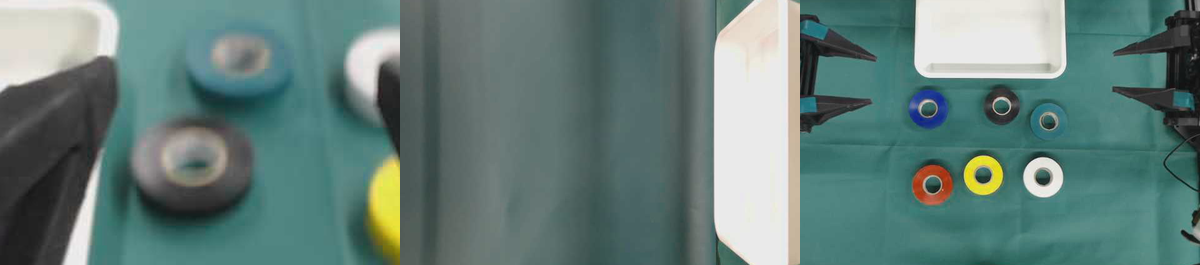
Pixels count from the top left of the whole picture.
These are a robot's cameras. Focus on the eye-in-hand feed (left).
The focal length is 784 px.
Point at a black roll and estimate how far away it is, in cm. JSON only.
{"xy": [146, 165], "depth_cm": 45.0}
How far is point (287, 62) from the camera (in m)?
0.528
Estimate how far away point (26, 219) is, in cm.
13.3
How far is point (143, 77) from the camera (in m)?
0.529
